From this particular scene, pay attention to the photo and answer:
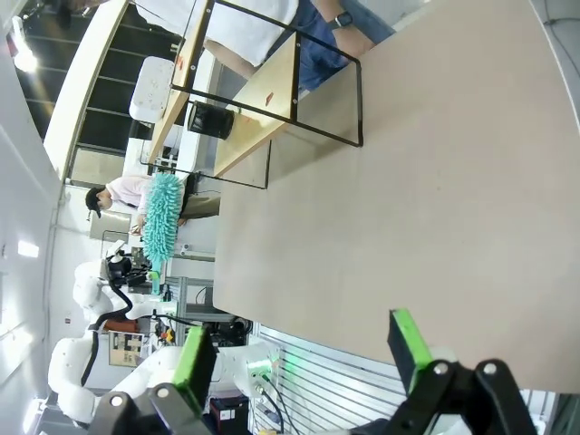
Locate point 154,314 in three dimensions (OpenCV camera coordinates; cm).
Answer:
(-105.9, 70.1, 232.5)

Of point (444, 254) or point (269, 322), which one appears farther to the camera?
point (269, 322)

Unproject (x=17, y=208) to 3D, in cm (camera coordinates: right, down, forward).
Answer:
(-326.3, -18.1, 291.7)

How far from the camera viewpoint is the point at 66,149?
15.300ft

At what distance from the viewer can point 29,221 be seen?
341.7 cm

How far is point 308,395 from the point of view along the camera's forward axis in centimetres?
85.4

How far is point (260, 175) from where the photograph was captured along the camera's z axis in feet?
3.218

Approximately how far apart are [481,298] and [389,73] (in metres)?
0.426

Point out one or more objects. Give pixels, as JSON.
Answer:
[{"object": "shelf", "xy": [256, 117]}]

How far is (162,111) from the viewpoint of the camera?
2.014 feet

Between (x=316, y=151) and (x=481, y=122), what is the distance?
0.406 metres

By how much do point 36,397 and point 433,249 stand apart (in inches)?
236.08

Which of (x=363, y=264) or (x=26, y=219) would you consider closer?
(x=363, y=264)

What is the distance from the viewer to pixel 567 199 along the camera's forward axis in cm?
27.0

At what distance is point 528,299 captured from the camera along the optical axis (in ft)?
0.984

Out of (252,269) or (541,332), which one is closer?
(541,332)

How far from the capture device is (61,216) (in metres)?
4.901

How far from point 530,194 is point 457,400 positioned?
33.8cm
